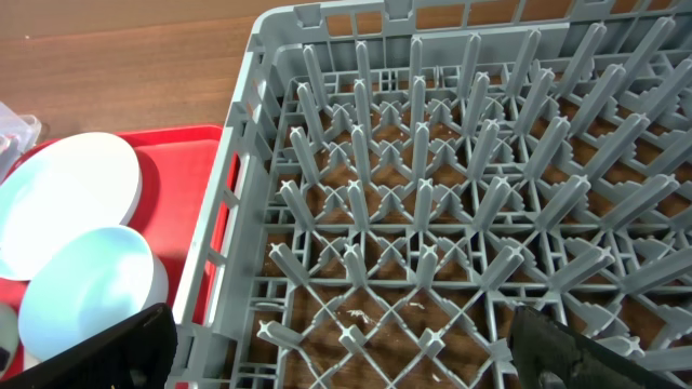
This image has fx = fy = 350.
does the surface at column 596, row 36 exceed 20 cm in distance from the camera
yes
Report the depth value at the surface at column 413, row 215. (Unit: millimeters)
340 mm
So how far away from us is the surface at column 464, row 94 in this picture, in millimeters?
392 mm
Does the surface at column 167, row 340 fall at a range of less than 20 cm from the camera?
yes
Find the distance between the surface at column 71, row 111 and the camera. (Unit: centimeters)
49.6 cm
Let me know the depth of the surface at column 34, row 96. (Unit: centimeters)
52.5 cm
